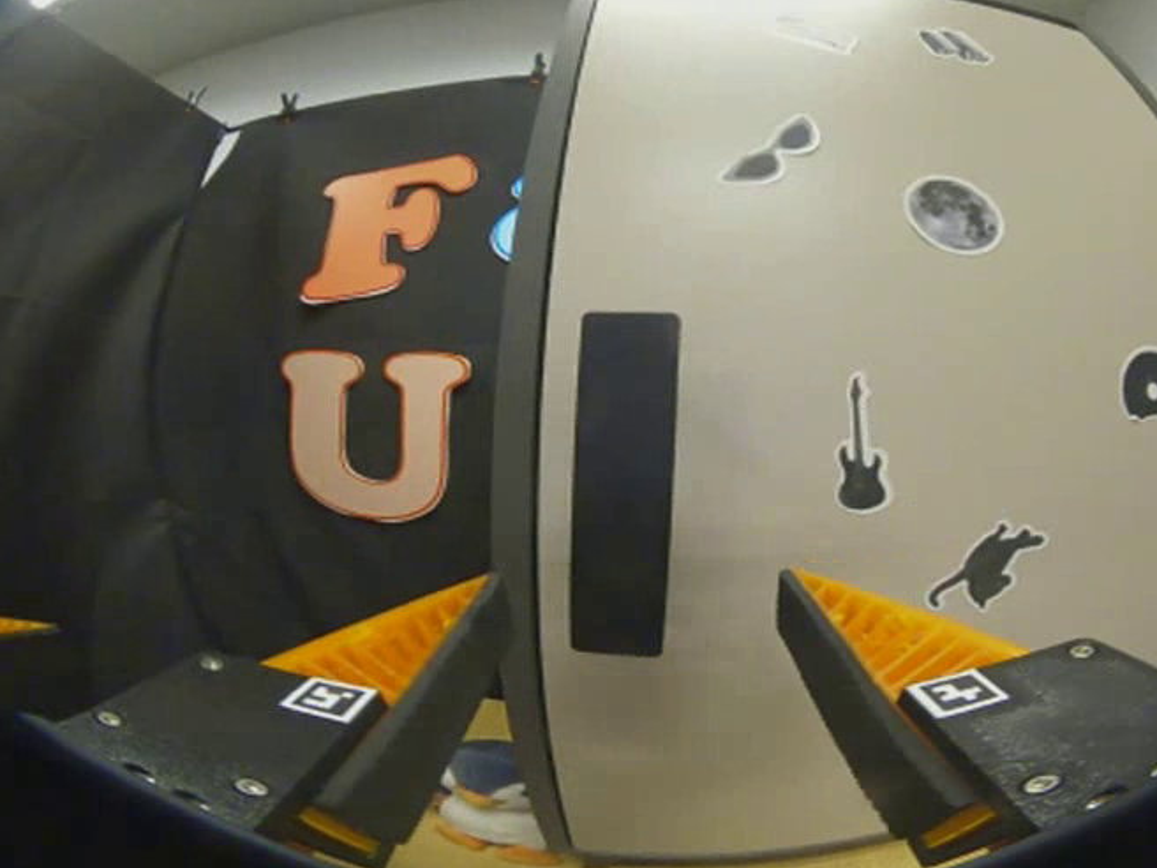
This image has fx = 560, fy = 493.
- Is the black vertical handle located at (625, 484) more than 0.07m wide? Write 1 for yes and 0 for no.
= 0
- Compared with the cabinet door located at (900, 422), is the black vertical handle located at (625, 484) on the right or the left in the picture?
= left
